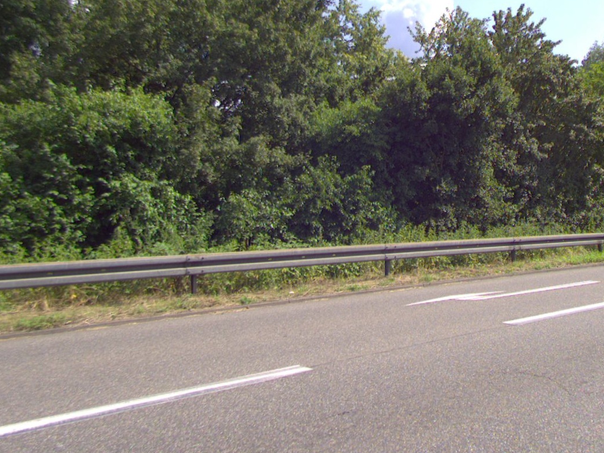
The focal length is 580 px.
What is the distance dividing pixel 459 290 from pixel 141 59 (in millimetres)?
11106

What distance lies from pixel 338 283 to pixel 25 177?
257 inches

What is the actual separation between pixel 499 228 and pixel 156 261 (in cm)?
1215

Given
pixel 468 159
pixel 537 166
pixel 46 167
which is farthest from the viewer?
pixel 537 166

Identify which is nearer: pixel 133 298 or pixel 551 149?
pixel 133 298

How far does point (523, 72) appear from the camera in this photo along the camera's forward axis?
1992cm

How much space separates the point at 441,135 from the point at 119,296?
10.8 m

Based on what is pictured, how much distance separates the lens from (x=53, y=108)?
11.8 metres

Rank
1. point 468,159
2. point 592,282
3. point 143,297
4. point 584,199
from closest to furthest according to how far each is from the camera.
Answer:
1. point 143,297
2. point 592,282
3. point 468,159
4. point 584,199

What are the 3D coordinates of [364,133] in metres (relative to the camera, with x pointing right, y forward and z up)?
(1.74, 15.75, 2.46)

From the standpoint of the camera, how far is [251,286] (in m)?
10.7

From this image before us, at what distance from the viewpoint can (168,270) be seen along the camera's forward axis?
905 centimetres

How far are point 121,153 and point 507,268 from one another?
881 centimetres

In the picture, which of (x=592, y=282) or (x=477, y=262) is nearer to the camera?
(x=592, y=282)

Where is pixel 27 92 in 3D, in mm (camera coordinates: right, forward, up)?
(-6545, 14724, 3135)

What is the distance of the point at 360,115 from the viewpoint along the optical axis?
16218mm

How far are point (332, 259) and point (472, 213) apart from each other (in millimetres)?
8158

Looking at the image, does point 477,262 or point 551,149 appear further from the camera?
point 551,149

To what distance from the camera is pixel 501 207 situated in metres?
19.3

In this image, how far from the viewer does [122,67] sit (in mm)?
19635

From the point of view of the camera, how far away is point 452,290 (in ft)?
33.8

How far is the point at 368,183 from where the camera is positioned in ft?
50.3

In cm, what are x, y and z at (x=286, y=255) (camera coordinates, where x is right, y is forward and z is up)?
(-25, 1016, -48)
